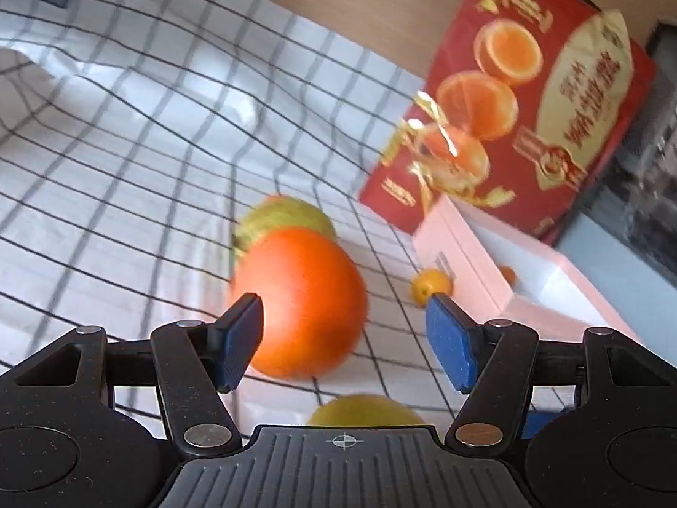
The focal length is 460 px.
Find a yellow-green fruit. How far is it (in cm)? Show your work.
Position in the image: (274, 213)
Opposite edges: (236, 229), (326, 215)
Size in pixels = sqrt((326 - 236)^2 + (229 - 215)^2) = 91 px
Physical size ≈ 5.9 cm
Distance = focal length * physical size / size in pixels = 460 * 5.9 / 91 = 29.8 cm
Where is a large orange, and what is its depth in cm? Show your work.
Position in the image: (308, 285)
Opposite edges: (273, 232), (326, 372)
Size in pixels = sqrt((326 - 273)^2 + (372 - 232)^2) = 150 px
Physical size ≈ 7.5 cm
Distance = focal length * physical size / size in pixels = 460 * 7.5 / 150 = 23.0 cm
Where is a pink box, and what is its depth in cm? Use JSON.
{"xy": [459, 238], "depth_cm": 41.9}
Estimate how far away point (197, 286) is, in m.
0.261
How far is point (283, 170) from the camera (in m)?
0.490
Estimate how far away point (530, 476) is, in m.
0.050
